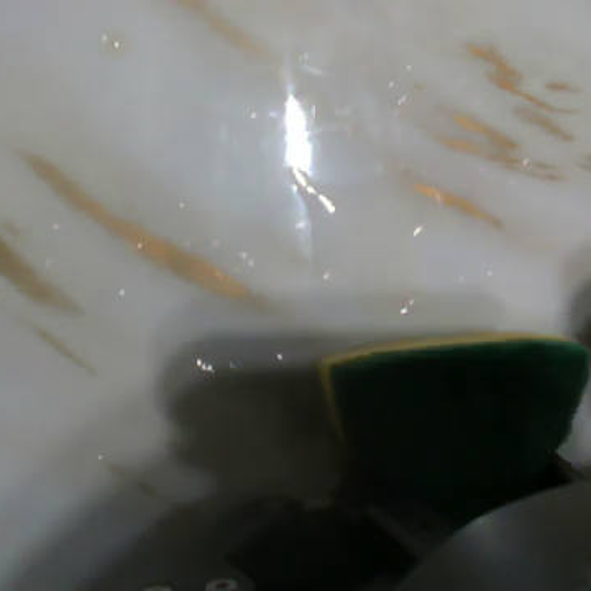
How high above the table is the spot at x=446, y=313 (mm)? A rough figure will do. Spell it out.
zero millimetres
